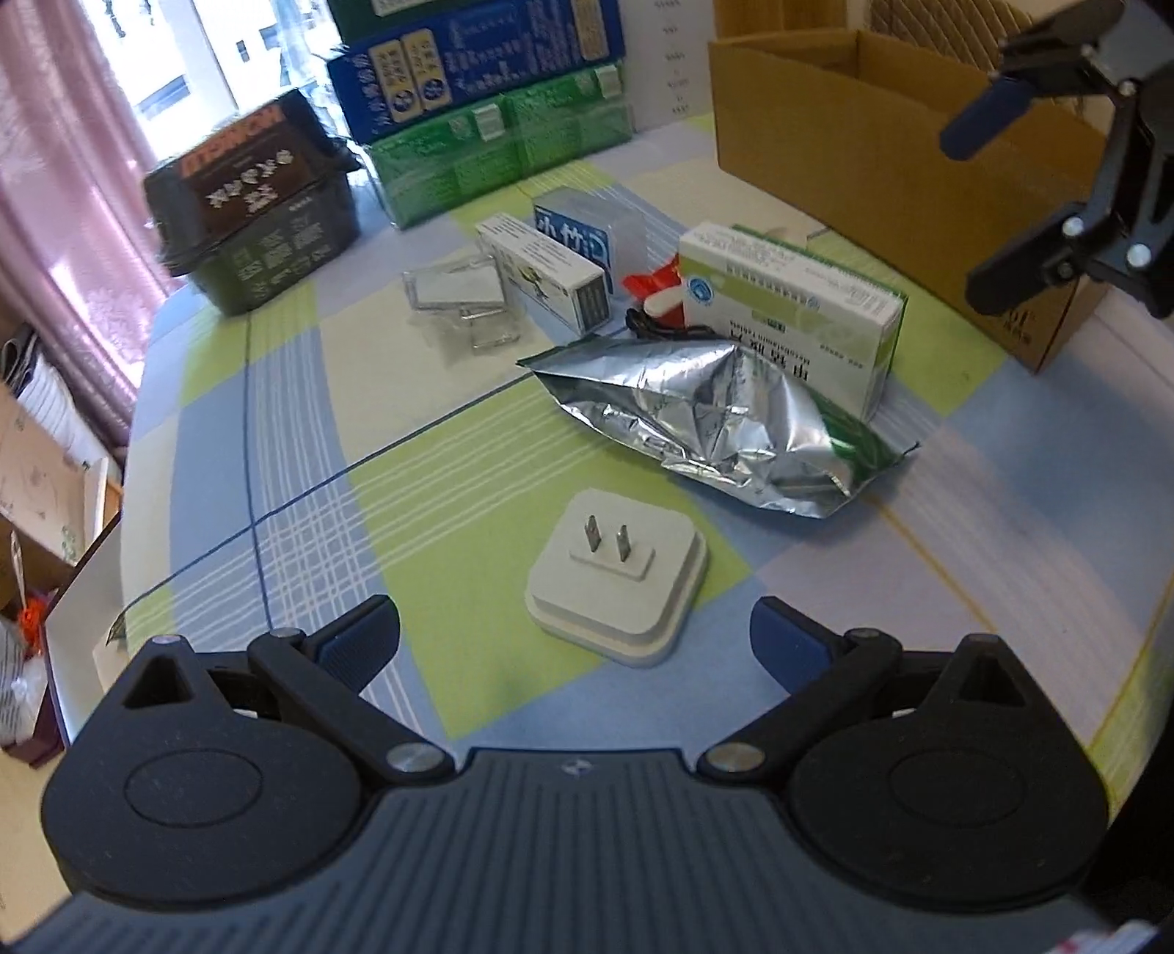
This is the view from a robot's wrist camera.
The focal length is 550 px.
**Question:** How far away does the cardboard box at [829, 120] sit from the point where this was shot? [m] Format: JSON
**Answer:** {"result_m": 0.28}

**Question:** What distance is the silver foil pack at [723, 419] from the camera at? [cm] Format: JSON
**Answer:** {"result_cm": 23}

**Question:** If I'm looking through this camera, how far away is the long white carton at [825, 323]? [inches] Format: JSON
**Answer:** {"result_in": 9}

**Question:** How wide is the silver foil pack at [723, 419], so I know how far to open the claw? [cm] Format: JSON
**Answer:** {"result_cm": 6}

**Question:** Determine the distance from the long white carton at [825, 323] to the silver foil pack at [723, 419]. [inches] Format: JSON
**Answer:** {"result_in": 3}

